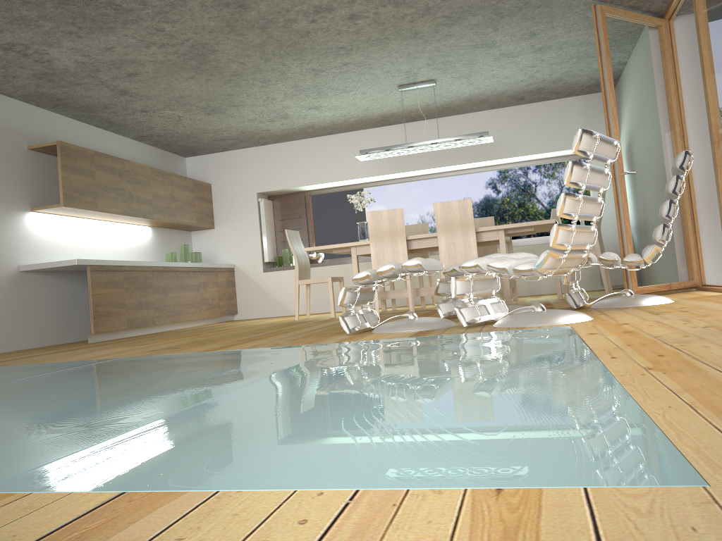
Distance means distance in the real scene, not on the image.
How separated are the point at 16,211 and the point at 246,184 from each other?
3.45m

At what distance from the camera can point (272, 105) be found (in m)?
7.10

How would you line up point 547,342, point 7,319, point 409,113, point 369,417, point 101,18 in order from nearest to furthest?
point 369,417 → point 547,342 → point 101,18 → point 7,319 → point 409,113

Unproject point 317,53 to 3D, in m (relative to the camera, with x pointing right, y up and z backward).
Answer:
(-0.39, 1.81, -5.68)

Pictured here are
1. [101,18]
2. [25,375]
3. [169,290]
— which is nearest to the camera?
[25,375]

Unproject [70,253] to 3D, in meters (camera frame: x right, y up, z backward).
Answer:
(-3.10, -0.02, -6.67)

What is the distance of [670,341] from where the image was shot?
216cm

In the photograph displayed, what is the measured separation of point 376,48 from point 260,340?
302 cm

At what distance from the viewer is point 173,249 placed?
867cm

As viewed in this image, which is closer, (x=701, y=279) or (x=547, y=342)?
(x=547, y=342)

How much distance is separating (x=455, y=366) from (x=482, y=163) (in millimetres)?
6585

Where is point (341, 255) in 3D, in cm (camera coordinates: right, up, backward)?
(-28, -5, -903)

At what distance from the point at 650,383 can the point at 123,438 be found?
1194mm

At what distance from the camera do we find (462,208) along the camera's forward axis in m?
5.77

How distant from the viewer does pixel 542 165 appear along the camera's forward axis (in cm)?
837

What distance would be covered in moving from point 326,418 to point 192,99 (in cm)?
589

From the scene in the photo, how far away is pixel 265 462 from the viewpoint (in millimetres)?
1058

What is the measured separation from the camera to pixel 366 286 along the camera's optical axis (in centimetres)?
413

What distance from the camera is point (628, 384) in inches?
57.0

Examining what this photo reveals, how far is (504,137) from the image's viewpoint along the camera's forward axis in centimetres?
809

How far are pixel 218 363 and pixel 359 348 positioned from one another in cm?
65

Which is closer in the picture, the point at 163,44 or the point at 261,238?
the point at 163,44

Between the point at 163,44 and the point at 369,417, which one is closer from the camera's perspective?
the point at 369,417
